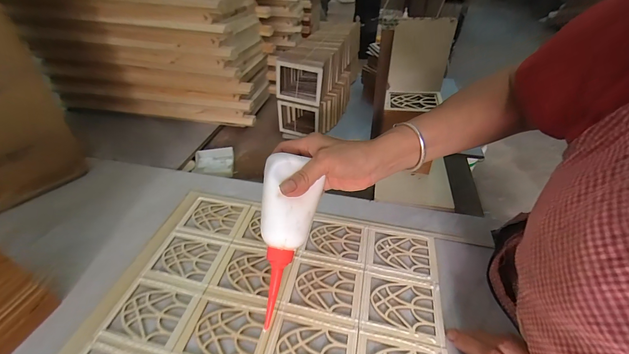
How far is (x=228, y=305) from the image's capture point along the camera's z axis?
0.317m

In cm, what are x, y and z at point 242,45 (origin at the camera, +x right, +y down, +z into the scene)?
(-14.4, -26.2, 57.3)

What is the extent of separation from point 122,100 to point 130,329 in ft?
1.701

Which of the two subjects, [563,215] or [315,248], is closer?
[563,215]

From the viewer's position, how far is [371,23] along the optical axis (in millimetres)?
928

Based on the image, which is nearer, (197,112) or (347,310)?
(347,310)

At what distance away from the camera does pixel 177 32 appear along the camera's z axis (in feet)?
1.650

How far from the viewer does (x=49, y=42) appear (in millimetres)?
580

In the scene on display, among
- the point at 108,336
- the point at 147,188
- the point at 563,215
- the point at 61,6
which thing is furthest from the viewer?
the point at 61,6

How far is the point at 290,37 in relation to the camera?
0.816m

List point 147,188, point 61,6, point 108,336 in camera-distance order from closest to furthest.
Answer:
point 108,336, point 147,188, point 61,6

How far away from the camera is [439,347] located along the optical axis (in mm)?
288

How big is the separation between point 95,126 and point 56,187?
0.684 feet

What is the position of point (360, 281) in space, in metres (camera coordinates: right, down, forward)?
(0.055, 0.124, 0.342)

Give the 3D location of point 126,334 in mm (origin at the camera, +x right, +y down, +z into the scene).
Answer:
(-192, 161, 293)

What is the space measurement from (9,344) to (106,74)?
51.3cm

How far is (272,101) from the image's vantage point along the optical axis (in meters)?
0.760

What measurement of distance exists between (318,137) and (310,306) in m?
0.188

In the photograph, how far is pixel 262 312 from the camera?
1.023ft

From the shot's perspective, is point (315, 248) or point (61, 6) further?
point (61, 6)

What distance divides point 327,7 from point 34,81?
4.738ft

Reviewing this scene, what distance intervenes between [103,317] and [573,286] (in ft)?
1.359

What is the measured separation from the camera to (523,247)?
243mm
